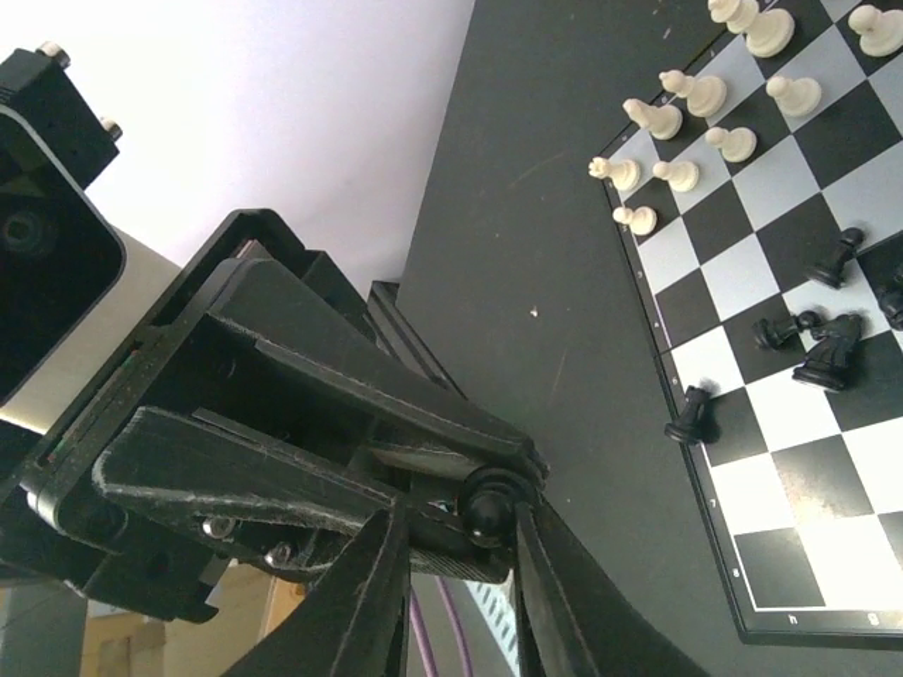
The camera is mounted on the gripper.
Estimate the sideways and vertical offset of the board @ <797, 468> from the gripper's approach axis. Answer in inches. 6 in right, then 3 in down
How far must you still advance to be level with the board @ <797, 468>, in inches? Approximately 5 in
